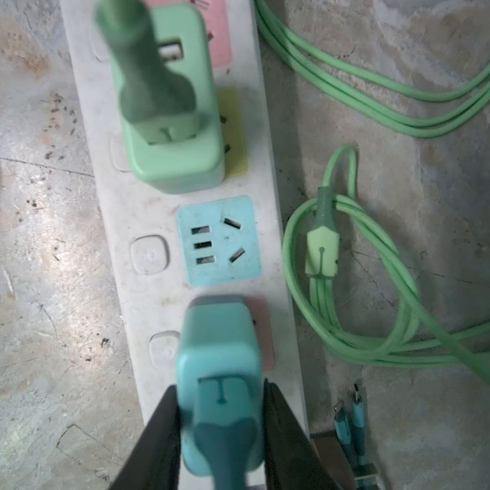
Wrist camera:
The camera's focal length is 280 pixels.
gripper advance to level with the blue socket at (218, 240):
4.6 cm
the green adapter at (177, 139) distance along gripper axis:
1.0 cm
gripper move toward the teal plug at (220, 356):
right 0.1 cm, up 2.4 cm, back 0.5 cm
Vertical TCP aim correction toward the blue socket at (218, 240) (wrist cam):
up
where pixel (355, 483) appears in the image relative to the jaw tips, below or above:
below
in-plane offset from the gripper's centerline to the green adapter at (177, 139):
left 0.9 cm, up 7.8 cm
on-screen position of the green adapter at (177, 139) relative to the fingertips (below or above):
above
